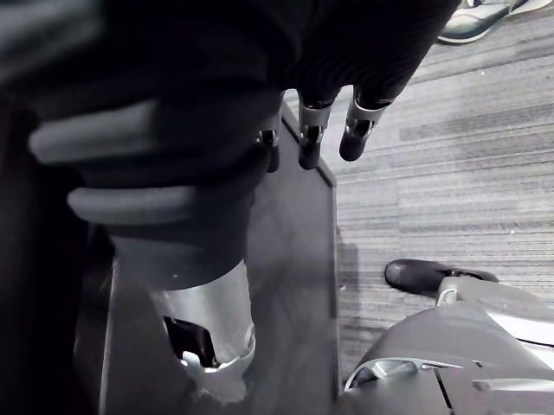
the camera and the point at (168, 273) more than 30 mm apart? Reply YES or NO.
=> YES
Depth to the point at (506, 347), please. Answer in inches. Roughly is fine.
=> 5 in
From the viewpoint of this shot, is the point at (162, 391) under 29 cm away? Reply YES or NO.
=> YES
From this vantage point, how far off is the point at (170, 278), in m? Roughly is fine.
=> 0.06 m
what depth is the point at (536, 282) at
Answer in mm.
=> 457 mm
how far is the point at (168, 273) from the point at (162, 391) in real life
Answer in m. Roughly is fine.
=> 0.08 m
